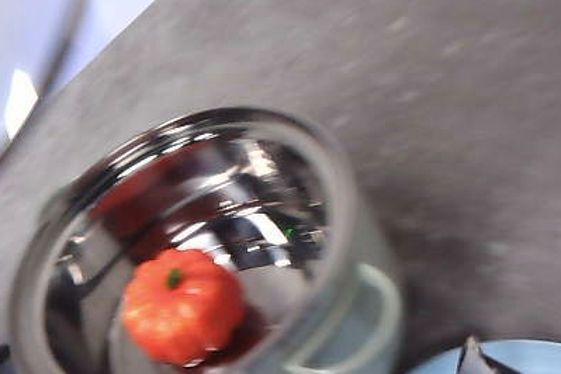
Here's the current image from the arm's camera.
Query: If I'm looking through this camera, how far away is the orange pumpkin at pixel (183,305)? (Unit: cm) Roughly is fine.
Result: approximately 40 centimeters
Query: Edge to edge, how wide is the orange pumpkin at pixel (183,305)? (Unit: cm) Roughly is fine.
Result: approximately 8 centimeters
